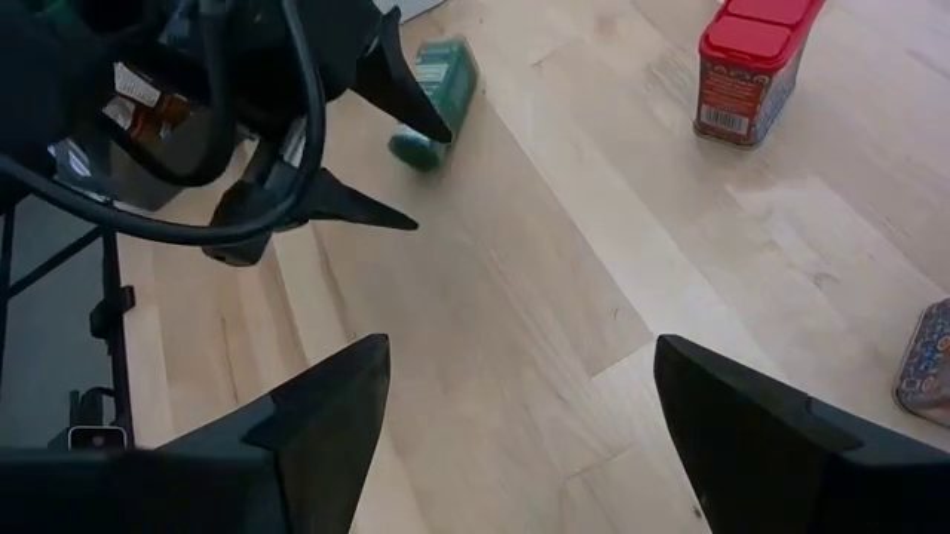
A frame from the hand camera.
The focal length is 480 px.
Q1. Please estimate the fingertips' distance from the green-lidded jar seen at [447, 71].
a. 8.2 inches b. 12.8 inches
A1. b

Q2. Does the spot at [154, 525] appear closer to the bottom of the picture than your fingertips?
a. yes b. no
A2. a

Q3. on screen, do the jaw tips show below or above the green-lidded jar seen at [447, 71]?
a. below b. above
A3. a

